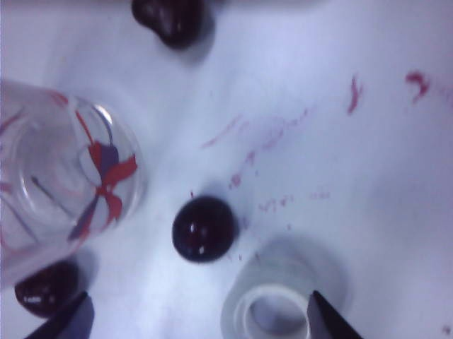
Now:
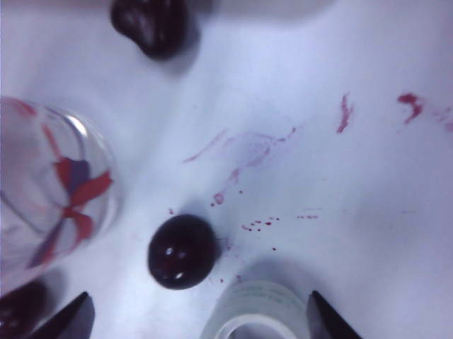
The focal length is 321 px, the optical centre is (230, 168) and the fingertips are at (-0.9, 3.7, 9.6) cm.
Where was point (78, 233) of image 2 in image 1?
[109, 213]
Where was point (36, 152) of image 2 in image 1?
[70, 136]
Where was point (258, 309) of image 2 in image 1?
[276, 280]
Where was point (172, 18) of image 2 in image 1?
[189, 8]
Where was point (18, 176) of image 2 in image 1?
[52, 162]
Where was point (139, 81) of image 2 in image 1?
[158, 71]
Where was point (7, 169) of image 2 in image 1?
[41, 156]
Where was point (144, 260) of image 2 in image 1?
[170, 237]
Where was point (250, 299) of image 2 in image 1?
[267, 271]
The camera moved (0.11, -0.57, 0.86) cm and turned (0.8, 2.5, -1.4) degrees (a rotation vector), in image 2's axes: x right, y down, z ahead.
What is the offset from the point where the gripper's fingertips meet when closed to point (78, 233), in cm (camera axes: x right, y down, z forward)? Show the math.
Same point in image 1: (109, 213)
Lens distortion: small
Corrected for the turn = (109, 213) rotated by (-0.8, -2.5, 1.4) degrees = (91, 215)
Disparity in y = 215 − 233 = -18 px
Pixels from centre = 215 − 168 = 47 px
Depth = (focal length × move down − pixels from centre × move ahead) / disparity = (321 × (-0.57) − 47 × 0.86) / (-18) = (-182.97 − 40.42) / (-18) = -223.39 / (-18) = 12.4 cm
Right of the camera = (x − centre x) × depth / focal length = (78 − 230) × 12.4 / 321 = -5.9 cm
Down from the camera = (y − centre y) × depth / focal length = (233 − 168) × 12.4 / 321 = 2.5 cm
From the fingertips = (right, down, depth) − fingertips = (-5.9, 2.5, 12.4) − (-0.9, 3.7, 9.6) = (-5.0, -1.2, 2.8) cm
If I closed now, would that point be between the fingertips? no
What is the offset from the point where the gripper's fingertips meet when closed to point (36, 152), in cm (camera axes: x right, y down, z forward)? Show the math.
Same point in image 1: (70, 136)
Lens distortion: small
Corrected for the turn = (70, 136) rotated by (-0.8, -2.5, 1.4) degrees = (53, 136)
Disparity in x = 53 − 36 = 17 px
Pixels from centre = 53 − 230 = -177 px
Depth = (focal length × move right − pixels from centre × move ahead) / disparity = (321 × 0.11 − (-177) × 0.86) / 17 = (35.31 − (-152.22)) / 17 = 187.53 / 17 = 11.0 cm
Right of the camera = (x − centre x) × depth / focal length = (36 − 230) × 11.0 / 321 = -6.6 cm
Down from the camera = (y − centre y) × depth / focal length = (152 − 168) × 11.0 / 321 = -0.5 cm
From the fingertips = (right, down, depth) − fingertips = (-6.6, -0.5, 11.0) − (-0.9, 3.7, 9.6) = (-5.7, -4.2, 1.4) cm
If I closed now, would that point be between the fingertips? no
